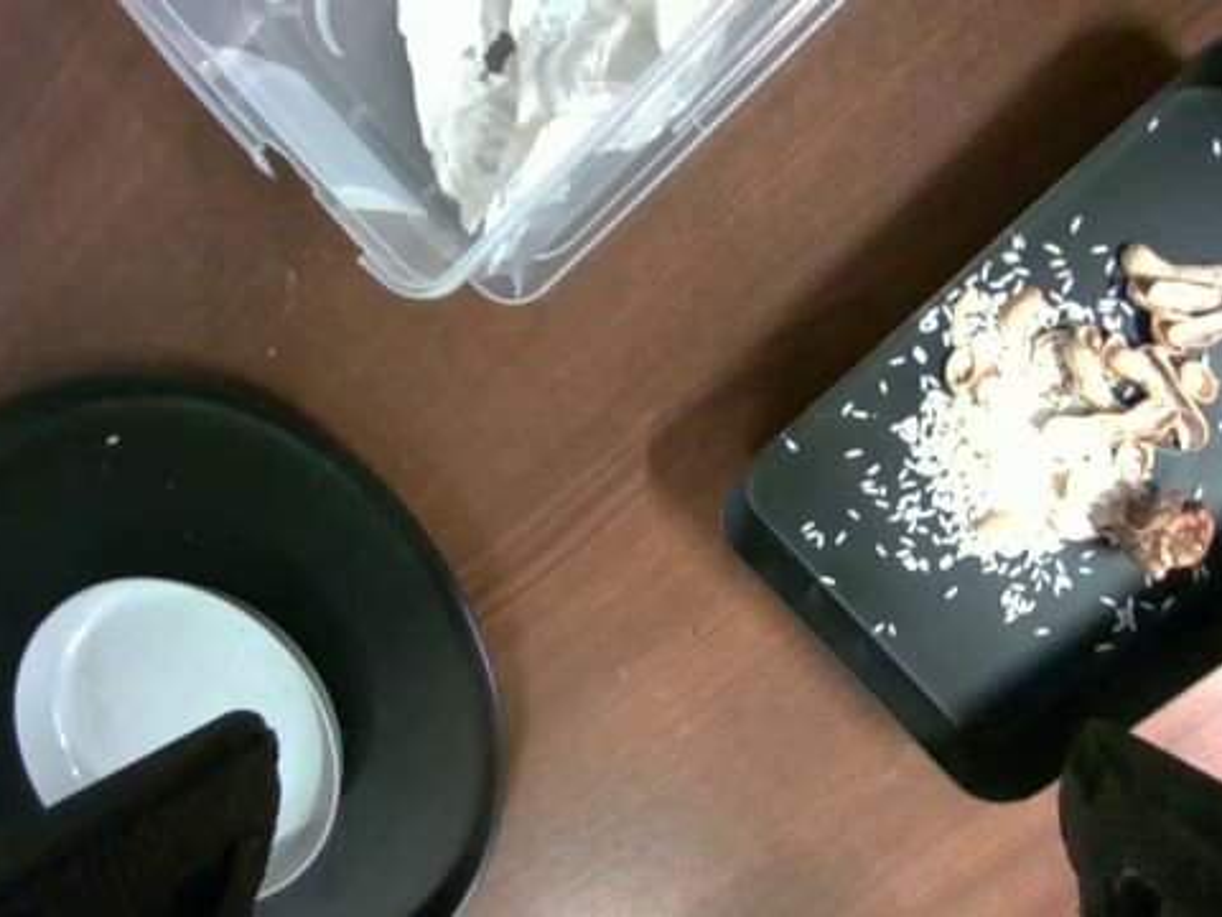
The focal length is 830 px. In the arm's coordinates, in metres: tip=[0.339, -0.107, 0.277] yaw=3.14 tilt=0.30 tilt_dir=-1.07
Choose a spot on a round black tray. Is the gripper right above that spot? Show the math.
Round black tray: at (126, 475)
Where the gripper would land: (761, 429)
Gap right in the image ≈ -0.325 m
Gap up in the image ≈ -0.032 m
Image right, in the arm's axes = (cos(yaw), sin(yaw)) = (cos(3.14), sin(3.14)) = (-1.000, 0.002)
Image up, in the arm's axes = (-sin(yaw), cos(yaw)) = (-0.002, -1.000)
Move = gap right × image right + gap up × image up = -0.325 × (-1.000, 0.002) + (-0.032) × (-0.002, -1.000) = (0.325, 0.031) m
Goal = tip + move = (0.339, -0.107) + (0.325, 0.031) = (0.664, -0.076) m
Length of the move = √(0.325² + 0.031²) = 0.326 m
Lined up (within 0.02 m)? 0.326 ≥ 0.02, so no
